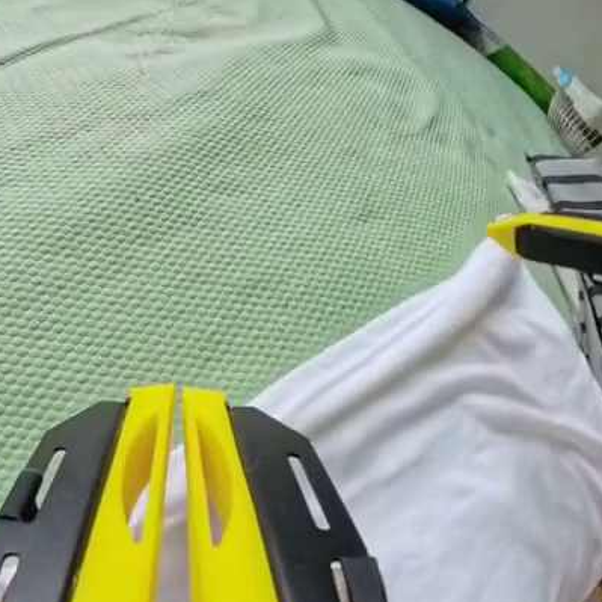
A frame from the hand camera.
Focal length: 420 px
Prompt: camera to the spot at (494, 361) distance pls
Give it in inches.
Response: 13.3

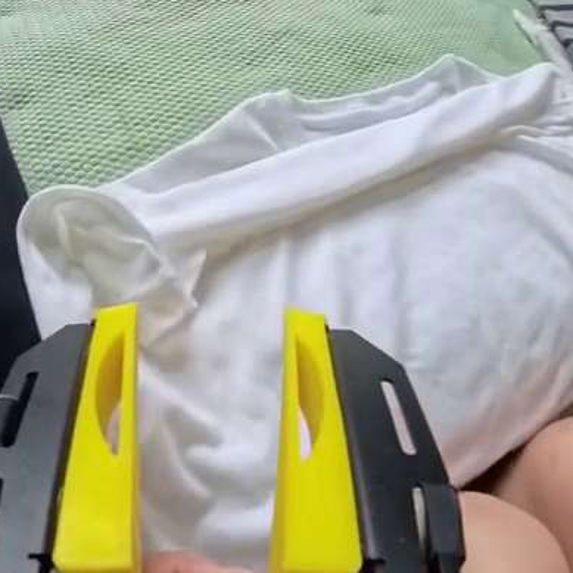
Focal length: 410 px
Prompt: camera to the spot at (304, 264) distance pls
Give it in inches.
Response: 10.0

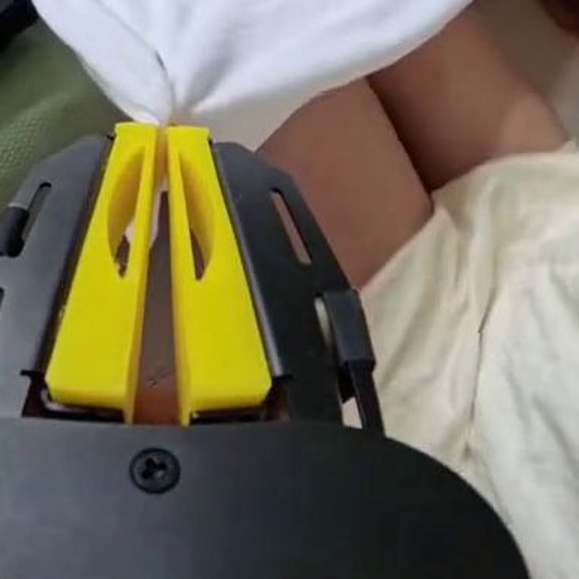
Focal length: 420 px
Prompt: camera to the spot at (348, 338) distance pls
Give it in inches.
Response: 3.3

